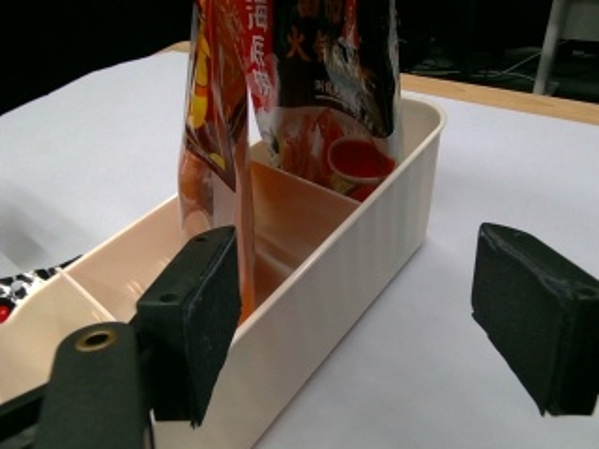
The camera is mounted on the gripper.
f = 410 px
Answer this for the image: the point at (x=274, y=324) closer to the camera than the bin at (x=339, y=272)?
yes

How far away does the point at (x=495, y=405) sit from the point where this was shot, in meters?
0.191

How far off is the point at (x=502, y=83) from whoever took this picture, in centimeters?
169.4

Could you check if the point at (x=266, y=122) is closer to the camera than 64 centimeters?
yes

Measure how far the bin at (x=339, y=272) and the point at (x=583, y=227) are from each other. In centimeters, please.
18.8

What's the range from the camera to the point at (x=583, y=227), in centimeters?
25.9

